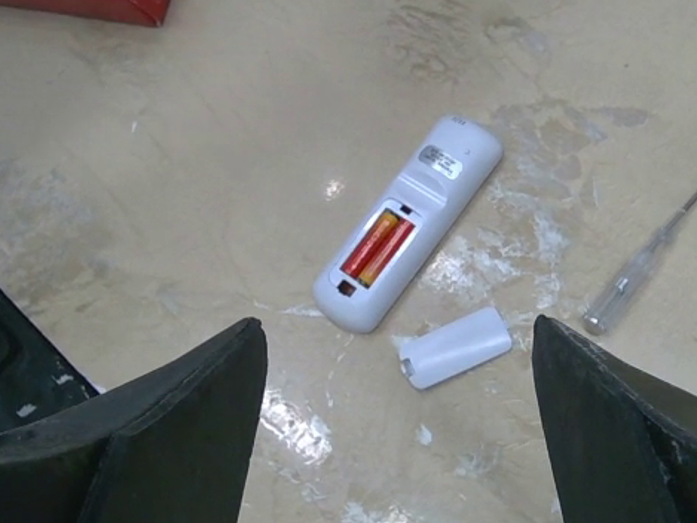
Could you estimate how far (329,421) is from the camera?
33.1 cm

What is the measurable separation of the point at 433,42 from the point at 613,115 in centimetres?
12.7

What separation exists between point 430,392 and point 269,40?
27.1cm

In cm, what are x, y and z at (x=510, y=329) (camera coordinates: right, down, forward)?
(9.0, 3.8, 31.9)

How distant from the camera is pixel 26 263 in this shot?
16.49 inches

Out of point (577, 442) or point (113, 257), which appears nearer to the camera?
point (577, 442)

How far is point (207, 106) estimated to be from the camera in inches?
16.49

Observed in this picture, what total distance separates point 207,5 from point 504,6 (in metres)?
0.22

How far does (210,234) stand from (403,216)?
0.433 feet

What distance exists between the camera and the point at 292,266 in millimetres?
365

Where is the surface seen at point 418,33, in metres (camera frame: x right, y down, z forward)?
(0.048, -0.155, 0.392)

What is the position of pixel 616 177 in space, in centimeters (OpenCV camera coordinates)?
(15.6, -4.9, 32.7)

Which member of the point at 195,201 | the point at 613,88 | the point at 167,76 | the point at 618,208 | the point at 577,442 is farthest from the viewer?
the point at 167,76

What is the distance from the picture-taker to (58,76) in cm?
46.4

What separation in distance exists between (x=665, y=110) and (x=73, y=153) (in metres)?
0.40

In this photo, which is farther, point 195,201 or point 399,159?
point 195,201

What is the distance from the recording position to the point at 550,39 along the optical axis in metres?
0.36

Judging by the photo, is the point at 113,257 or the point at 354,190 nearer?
the point at 354,190

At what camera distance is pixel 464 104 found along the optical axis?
1.203ft

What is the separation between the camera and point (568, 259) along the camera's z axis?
0.32m

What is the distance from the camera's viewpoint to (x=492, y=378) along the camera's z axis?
31.4 centimetres

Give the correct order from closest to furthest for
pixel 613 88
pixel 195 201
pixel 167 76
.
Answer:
pixel 613 88 → pixel 195 201 → pixel 167 76

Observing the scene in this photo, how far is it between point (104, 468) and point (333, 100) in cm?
34.8
